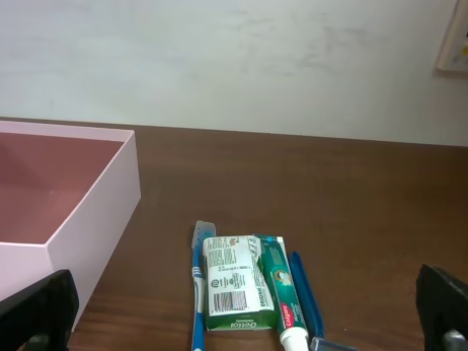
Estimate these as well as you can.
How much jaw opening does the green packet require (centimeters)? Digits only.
4.9
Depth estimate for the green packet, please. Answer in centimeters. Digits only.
25.4
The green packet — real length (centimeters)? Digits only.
8.3
